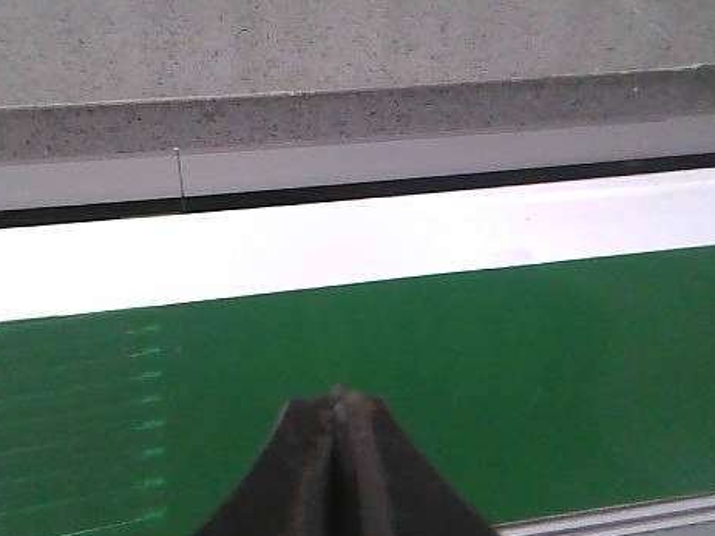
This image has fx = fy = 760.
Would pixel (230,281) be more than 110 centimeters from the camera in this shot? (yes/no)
No.
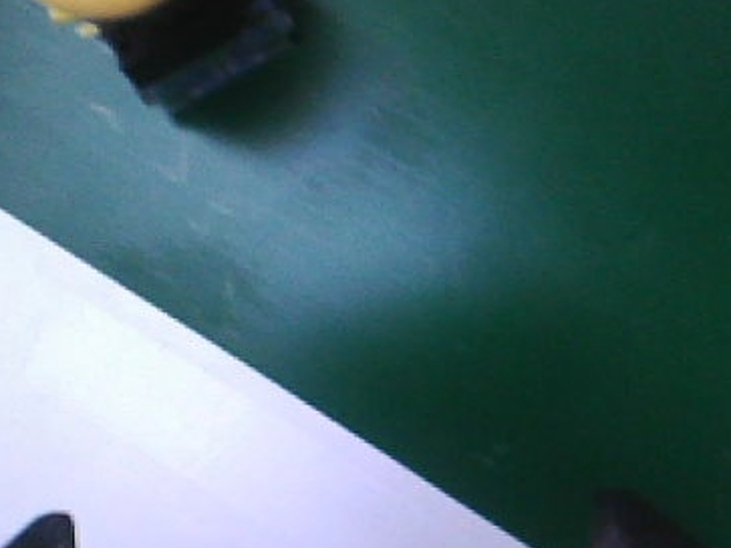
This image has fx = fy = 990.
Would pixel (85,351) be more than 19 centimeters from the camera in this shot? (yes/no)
Yes.
